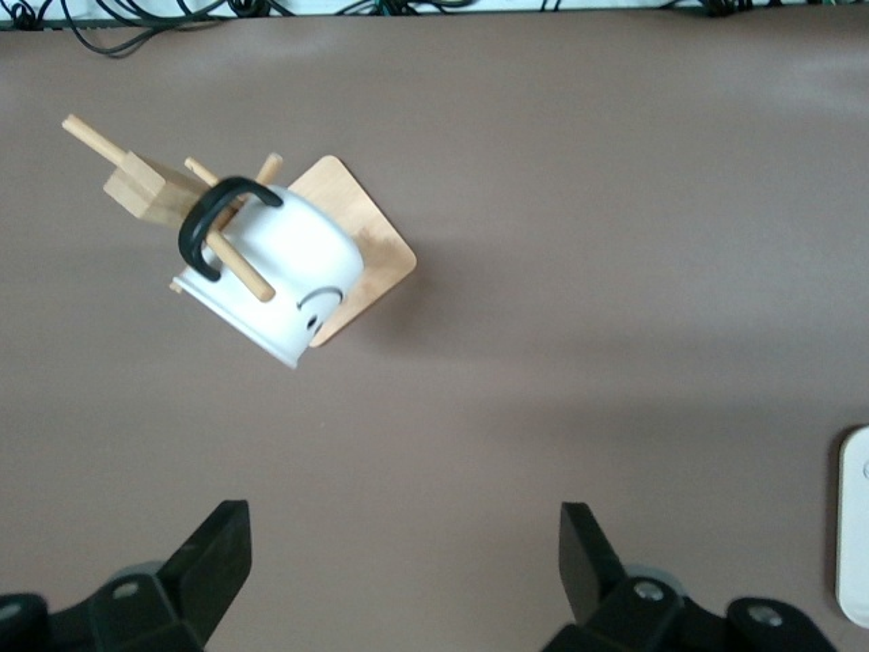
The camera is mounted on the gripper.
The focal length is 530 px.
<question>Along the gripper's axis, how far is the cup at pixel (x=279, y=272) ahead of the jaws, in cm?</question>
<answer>15.9 cm</answer>
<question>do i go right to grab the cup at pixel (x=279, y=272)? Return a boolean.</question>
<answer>false</answer>
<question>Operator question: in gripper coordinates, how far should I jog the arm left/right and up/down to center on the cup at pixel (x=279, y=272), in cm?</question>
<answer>left: 8.6 cm, up: 8.4 cm</answer>
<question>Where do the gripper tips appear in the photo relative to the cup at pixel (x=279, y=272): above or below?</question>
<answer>below</answer>
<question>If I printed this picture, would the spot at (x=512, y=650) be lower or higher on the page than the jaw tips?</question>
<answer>lower</answer>
